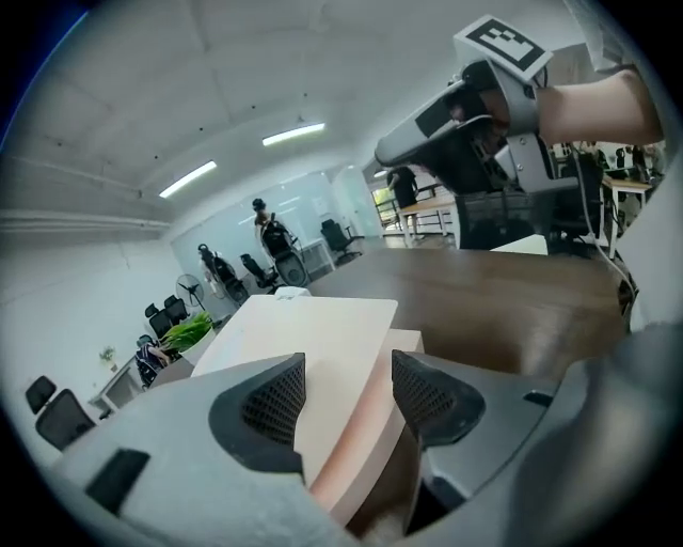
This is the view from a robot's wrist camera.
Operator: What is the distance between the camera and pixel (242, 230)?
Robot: Looks like 3.36 m.
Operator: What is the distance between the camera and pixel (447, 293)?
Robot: Looks like 0.29 m.
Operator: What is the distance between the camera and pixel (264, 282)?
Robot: Looks like 3.24 m.
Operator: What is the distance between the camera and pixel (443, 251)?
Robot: Looks like 0.46 m.
